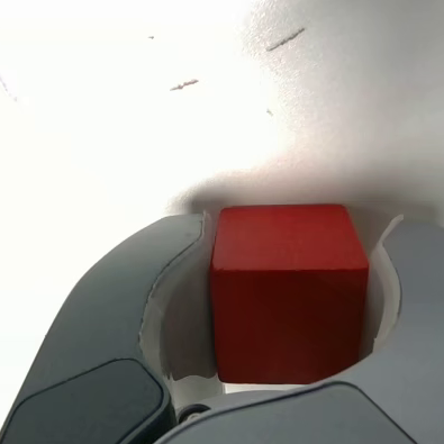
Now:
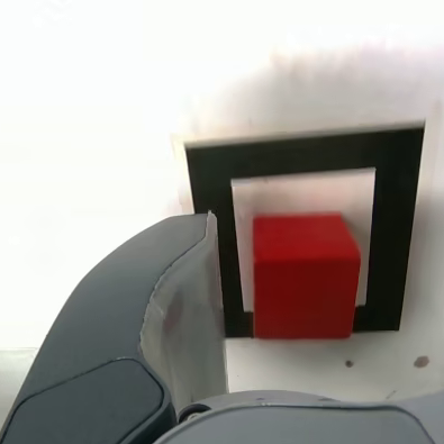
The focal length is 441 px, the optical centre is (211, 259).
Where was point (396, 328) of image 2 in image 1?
out of view
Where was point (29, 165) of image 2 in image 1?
out of view
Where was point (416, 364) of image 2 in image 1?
out of view
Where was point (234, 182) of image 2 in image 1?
out of view
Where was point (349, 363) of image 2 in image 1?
out of view
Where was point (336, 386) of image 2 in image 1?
out of view
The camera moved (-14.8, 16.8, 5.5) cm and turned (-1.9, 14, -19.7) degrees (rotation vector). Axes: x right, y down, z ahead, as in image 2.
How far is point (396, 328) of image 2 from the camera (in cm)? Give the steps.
Match in image 1: out of view, so can't triangulate
Estimated depth ≈ 22.6 cm
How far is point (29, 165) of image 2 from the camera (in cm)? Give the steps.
Match in image 1: out of view, so can't triangulate
Estimated depth ≈ 19.5 cm
